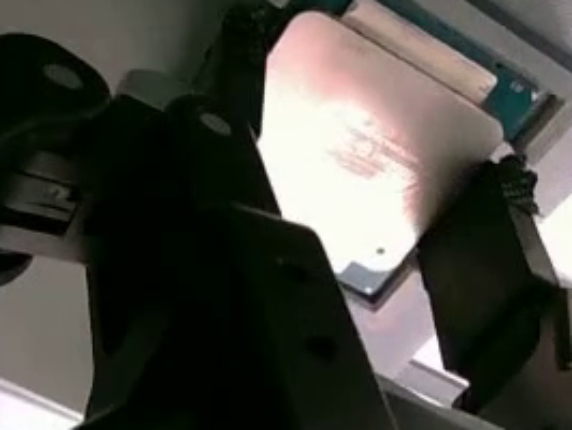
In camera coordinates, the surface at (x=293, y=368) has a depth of 7.4 centimetres.
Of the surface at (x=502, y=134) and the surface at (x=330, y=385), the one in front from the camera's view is the surface at (x=330, y=385).
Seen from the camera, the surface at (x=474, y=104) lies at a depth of 14.3 centimetres.
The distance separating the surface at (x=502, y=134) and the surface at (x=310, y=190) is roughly 3.4 centimetres.
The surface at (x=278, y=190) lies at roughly 15.0 centimetres from the camera.
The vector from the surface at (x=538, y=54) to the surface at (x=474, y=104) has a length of 1.4 centimetres.
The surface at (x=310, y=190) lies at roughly 15.0 centimetres from the camera.
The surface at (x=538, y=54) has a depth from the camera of 14.2 centimetres.
